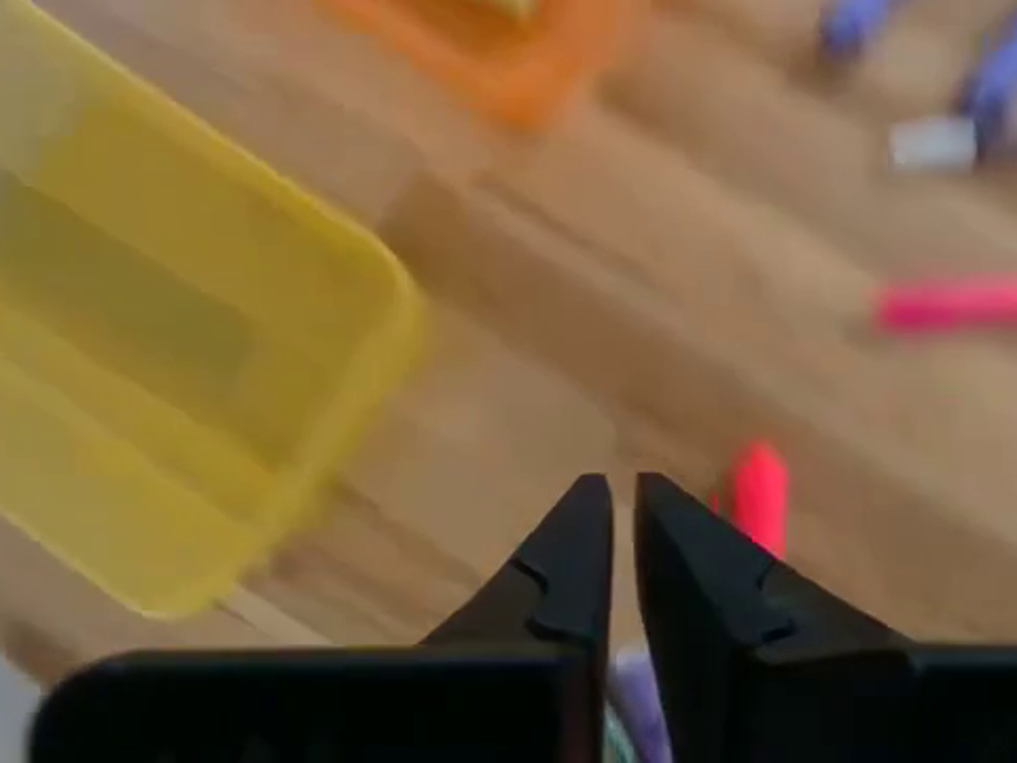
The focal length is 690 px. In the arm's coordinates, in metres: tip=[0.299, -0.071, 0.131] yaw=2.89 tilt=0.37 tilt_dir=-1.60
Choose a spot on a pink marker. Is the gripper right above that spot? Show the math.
Pink marker: at (992, 302)
Going straight down, the gripper lands at: (621, 436)
Gap right in the picture ~ 0.132 m
Gap up in the picture ~ 0.048 m
Picture right, in the arm's axes = (cos(yaw), sin(yaw)) = (cos(2.89), sin(2.89)) = (-0.969, 0.249)
Picture up, in the arm's axes = (-sin(yaw), cos(yaw)) = (-0.249, -0.969)
Move = gap right * picture right + gap up * picture up = 0.132 * (-0.969, 0.249) + 0.048 * (-0.249, -0.969) = (-0.140, -0.014) m
Target = tip + move = (0.299, -0.071) + (-0.140, -0.014) = (0.159, -0.085) m
Length of the move = sqrt((-0.140)**2 + (-0.014)**2) = 0.141 m
Lined up (within 0.02 m)? 0.141 >= 0.02, so no
